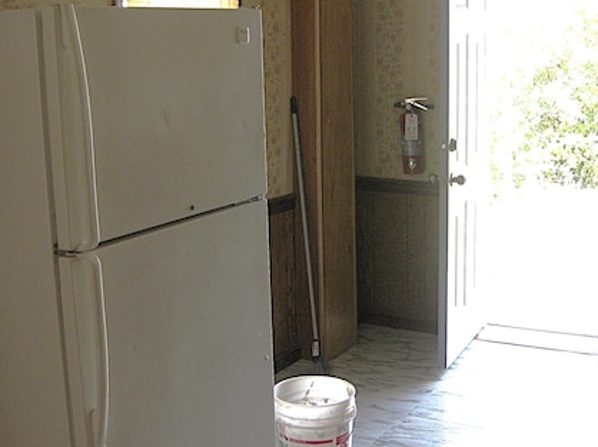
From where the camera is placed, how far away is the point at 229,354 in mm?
2745

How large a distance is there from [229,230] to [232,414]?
55 centimetres

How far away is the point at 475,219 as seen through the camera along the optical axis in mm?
4690

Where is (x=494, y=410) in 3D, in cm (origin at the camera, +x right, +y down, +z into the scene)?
(83, 79, 396)

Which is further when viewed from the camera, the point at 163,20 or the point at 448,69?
the point at 448,69

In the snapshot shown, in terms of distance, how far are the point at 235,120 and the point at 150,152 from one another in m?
0.38

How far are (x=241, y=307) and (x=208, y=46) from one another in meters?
0.76

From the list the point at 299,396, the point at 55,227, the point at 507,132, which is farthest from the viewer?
the point at 507,132

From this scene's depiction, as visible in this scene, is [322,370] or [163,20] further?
[322,370]

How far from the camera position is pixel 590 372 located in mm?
4353

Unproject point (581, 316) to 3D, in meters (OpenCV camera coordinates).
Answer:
(1.57, 0.52, 5.18)

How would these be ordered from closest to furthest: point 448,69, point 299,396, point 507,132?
point 299,396 < point 448,69 < point 507,132

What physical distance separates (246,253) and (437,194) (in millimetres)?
2252

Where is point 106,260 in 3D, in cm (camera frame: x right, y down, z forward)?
(-46, 9, 228)

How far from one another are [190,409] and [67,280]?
61 cm

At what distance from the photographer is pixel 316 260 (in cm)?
450

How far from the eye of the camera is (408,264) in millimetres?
5041

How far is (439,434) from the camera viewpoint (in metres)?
3.75

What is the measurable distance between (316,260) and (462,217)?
729 millimetres

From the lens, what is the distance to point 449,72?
4.15m

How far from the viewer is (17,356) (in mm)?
2322

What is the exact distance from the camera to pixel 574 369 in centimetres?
440
